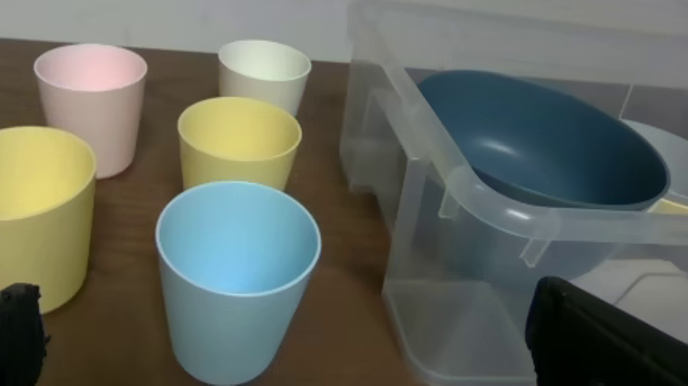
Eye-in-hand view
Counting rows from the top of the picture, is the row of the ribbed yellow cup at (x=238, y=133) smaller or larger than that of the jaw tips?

smaller

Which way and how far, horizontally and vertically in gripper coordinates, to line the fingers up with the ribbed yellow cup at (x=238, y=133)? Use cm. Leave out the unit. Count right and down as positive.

[-2.5, +8.6]

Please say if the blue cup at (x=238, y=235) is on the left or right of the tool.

left

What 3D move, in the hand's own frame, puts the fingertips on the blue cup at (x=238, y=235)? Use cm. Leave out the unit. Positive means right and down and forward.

[-2.0, +10.2, +15.2]

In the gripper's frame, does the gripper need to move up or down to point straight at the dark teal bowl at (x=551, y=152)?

down

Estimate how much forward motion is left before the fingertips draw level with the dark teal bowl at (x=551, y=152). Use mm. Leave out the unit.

280

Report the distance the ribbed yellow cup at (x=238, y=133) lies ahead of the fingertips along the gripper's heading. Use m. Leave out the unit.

0.242

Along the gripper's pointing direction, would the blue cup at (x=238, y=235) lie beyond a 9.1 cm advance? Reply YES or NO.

YES

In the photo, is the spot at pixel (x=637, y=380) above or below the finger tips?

below

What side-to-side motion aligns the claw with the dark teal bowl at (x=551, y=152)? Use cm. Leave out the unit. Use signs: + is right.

+21.8

